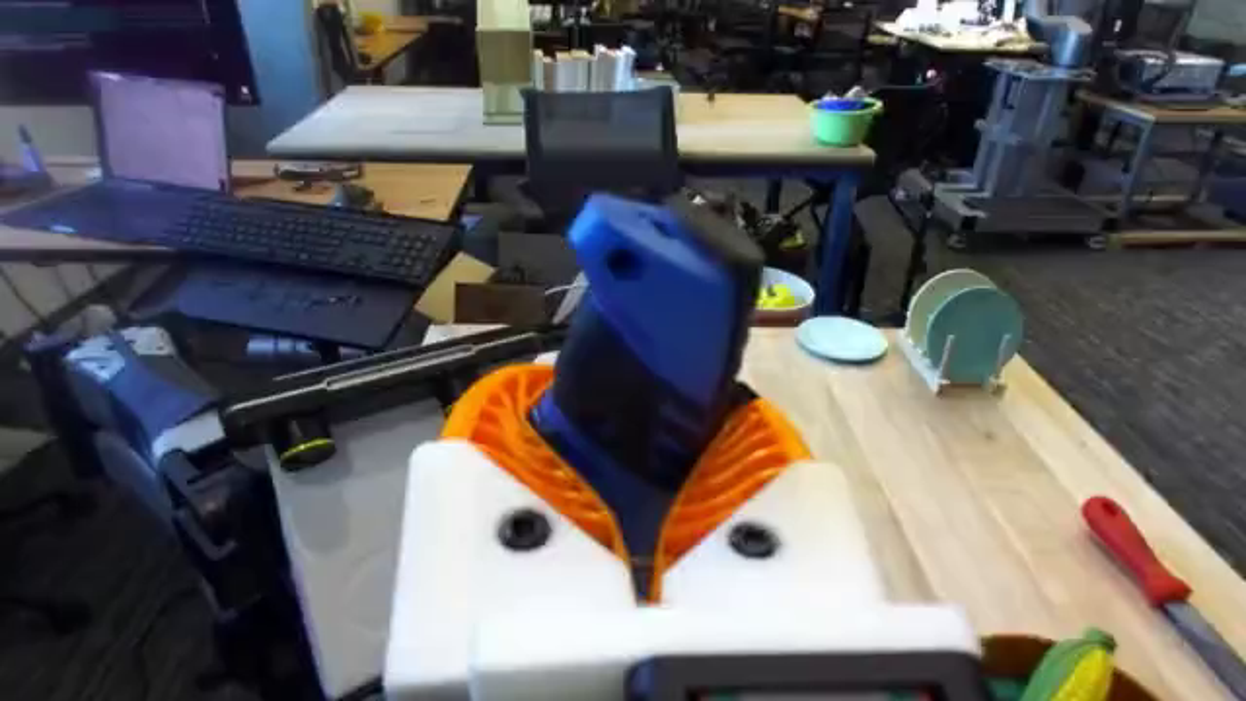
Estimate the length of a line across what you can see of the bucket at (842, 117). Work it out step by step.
Physical size ≈ 20.0 cm
Opposite edges: (810, 121), (871, 121)
Apparent size = 871 - 810 = 61 px
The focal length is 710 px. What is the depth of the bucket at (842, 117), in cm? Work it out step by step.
Distance = focal length × physical size / apparent size = 710 × 20.0 / 61 = 232.8 cm
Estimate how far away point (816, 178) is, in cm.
239.6
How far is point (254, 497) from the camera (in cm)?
35.4
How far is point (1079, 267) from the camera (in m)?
3.465
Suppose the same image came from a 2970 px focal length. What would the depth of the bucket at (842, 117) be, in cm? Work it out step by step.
Distance = focal length × physical size / apparent size = 2970 × 20.0 / 61 = 973.8 cm
